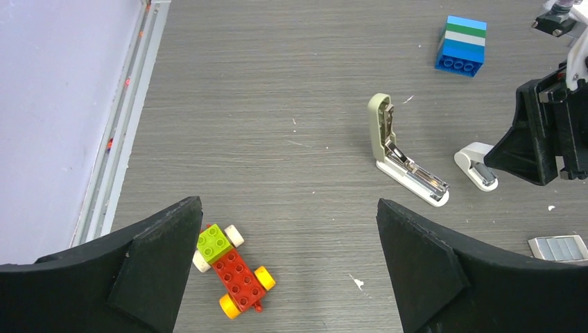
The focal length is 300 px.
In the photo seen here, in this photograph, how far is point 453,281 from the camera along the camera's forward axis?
0.079 meters

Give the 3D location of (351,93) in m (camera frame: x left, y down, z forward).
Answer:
(-0.092, -0.118, 0.478)

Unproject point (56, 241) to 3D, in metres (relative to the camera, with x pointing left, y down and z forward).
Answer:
(0.324, 0.102, 0.404)

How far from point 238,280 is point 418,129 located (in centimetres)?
32.9

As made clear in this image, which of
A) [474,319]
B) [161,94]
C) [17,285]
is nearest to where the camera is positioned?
[17,285]

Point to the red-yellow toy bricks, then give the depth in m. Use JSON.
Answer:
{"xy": [236, 274], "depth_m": 0.336}

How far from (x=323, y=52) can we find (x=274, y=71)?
9.4 centimetres

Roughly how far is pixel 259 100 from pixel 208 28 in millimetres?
196

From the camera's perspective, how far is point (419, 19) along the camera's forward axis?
1.797 feet

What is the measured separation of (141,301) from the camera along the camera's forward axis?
0.297 ft

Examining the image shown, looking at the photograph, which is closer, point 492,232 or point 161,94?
point 492,232

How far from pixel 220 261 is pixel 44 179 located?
264mm

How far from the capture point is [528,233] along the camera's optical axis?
37.8 cm

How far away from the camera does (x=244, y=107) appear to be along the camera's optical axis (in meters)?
0.471

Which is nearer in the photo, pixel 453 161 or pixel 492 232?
pixel 492 232

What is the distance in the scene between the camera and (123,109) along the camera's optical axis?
490 millimetres

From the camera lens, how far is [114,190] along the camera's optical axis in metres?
0.422

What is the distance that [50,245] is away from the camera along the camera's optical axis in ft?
1.294
